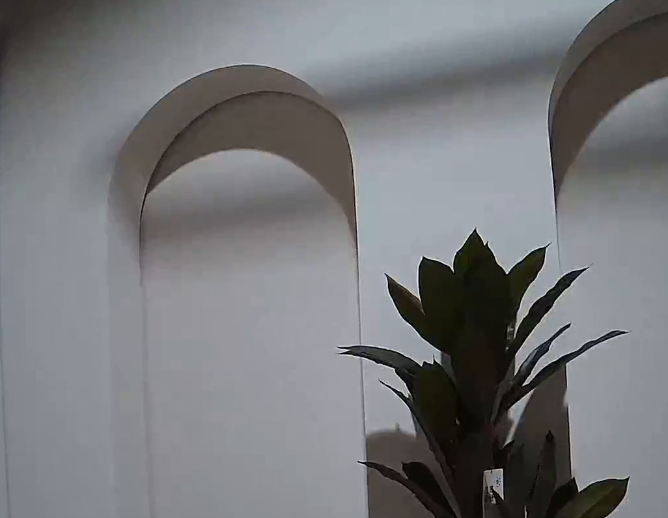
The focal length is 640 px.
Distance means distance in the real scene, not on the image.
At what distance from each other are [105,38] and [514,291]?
1.56 m

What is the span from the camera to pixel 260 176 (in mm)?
2035

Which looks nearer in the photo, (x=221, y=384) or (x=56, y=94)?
(x=221, y=384)

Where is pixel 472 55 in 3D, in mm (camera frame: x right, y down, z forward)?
(350, -521, 1703)

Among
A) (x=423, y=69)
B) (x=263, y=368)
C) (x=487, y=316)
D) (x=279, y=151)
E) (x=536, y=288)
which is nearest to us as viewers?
(x=487, y=316)

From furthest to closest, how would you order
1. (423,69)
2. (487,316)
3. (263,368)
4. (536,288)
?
(263,368) → (423,69) → (536,288) → (487,316)

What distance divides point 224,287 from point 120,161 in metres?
0.50

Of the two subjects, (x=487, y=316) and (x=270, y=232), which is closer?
(x=487, y=316)

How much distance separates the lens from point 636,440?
155.4cm

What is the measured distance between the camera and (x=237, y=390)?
1.91 m

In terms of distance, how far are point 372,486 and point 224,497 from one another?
55.4 cm

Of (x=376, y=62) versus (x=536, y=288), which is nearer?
(x=536, y=288)

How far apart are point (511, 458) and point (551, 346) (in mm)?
274

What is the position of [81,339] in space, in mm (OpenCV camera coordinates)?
(-778, 223, 1897)

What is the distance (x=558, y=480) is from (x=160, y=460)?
1218mm

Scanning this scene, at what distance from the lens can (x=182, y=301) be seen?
2034mm

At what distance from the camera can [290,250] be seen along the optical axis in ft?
6.38

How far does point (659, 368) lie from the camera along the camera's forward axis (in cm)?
157.6

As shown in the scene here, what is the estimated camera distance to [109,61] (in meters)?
2.06

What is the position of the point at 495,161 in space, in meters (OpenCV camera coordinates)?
(0.395, -0.246, 1.627)

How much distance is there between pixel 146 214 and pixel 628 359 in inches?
60.40

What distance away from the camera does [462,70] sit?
5.592 feet

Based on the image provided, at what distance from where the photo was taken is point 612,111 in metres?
1.75
